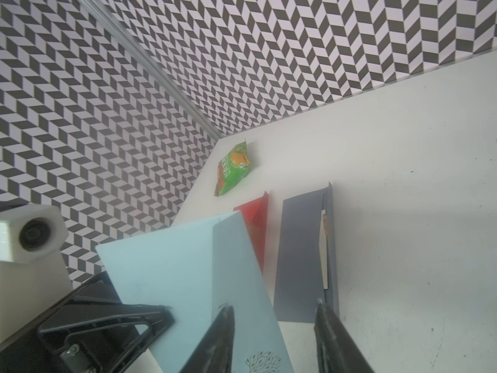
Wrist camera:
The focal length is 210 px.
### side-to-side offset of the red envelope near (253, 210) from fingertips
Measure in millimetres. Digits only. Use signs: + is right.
-24

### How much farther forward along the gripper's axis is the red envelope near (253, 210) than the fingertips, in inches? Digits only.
13.0

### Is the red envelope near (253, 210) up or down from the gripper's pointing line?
down

